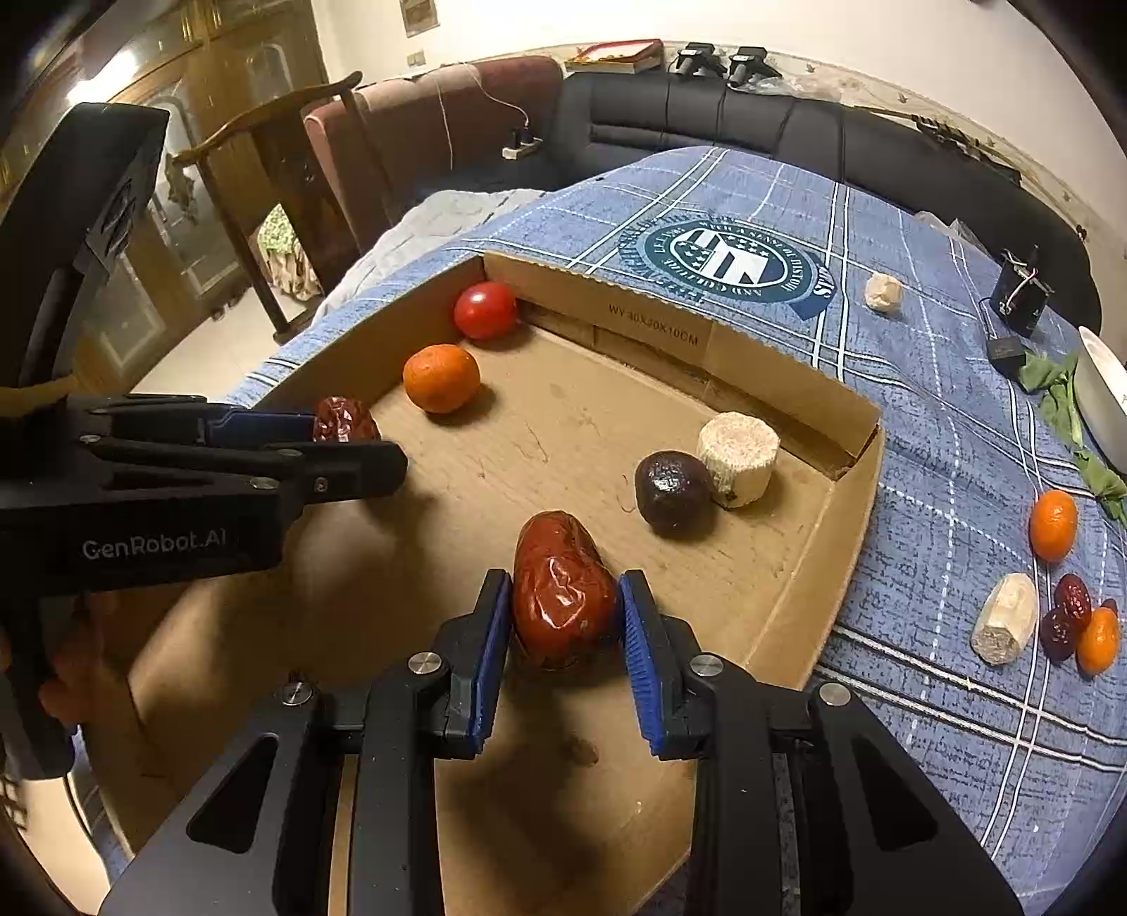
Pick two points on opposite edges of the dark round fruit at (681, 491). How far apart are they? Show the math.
Real size ≈ 2.4 cm
Edges: (635, 495), (711, 490)
Size in the image = sqrt((711 - 635)^2 + (495 - 490)^2) = 76 px
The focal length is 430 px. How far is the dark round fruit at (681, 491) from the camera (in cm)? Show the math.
Distance from the camera = focal length * real size / size in the image = 430 * 2.4 / 76 = 13.6 cm
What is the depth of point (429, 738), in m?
0.064
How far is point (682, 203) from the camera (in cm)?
31.0
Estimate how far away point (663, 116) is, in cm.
91.6
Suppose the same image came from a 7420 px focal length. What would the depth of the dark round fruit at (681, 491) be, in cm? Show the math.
Distance from the camera = focal length * real size / size in the image = 7420 * 2.4 / 76 = 234.3 cm
